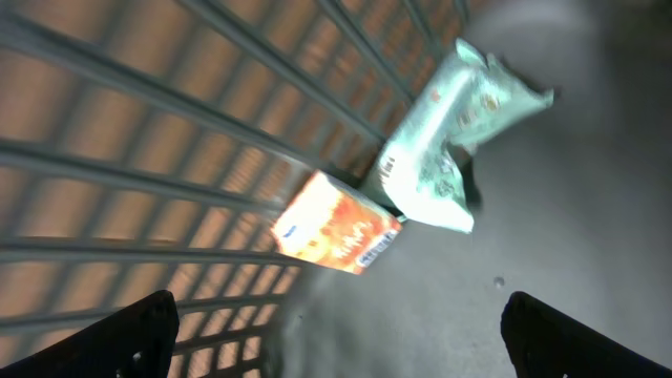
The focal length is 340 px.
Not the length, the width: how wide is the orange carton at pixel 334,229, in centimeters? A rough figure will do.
Something like 5 centimeters.
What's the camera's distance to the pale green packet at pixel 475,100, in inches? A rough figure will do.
Approximately 8 inches.
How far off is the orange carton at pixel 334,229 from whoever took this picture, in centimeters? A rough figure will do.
About 20 centimeters from the camera.
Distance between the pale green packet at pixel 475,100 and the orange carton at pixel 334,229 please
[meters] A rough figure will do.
Around 0.11 meters, point to point.
